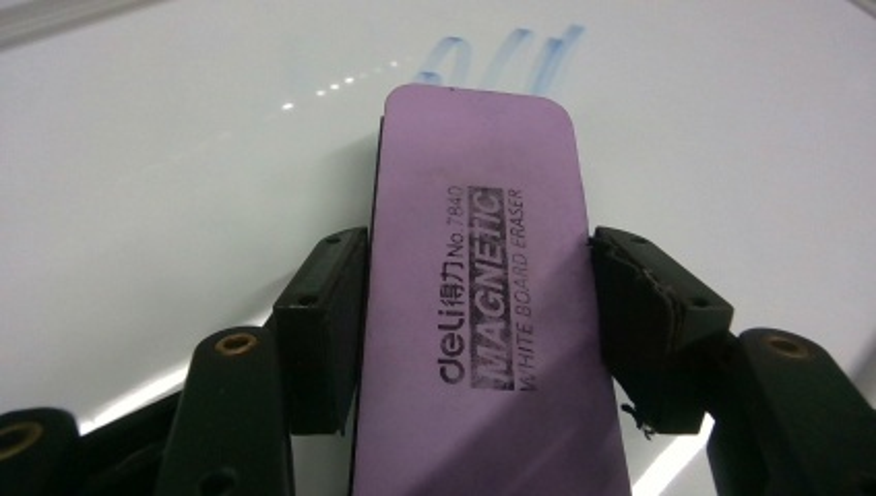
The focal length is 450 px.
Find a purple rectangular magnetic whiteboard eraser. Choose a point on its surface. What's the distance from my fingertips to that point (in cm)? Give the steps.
Where the fingertips would meet: at (476, 278), depth ≈ 11.4 cm
Purple rectangular magnetic whiteboard eraser: at (488, 420), depth ≈ 7.6 cm
Forward = object depth - fingertip depth = 7.6 - 11.4 = -3.8 cm
Right of the fingertips ≈ -0.1 cm
Down from the fingertips ≈ 2.2 cm
Total distance = sqrt(forward^2 + right^2 + down^2) = sqrt((-3.8)^2 + (-0.1)^2 + 2.2^2) = 4.4 cm
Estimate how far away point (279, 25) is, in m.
0.164
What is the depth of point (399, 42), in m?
0.168
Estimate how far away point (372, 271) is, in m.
0.085
